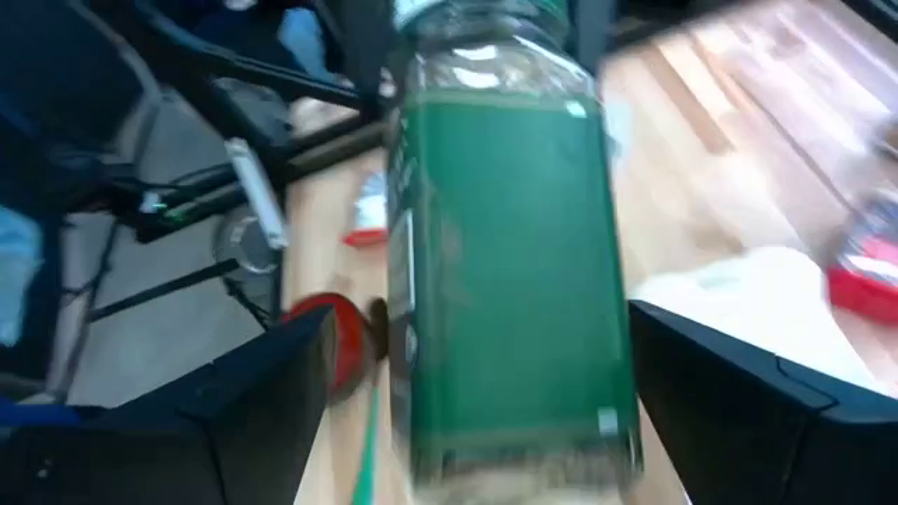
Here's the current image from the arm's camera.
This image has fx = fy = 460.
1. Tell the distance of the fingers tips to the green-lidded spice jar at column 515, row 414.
36 mm, roughly.
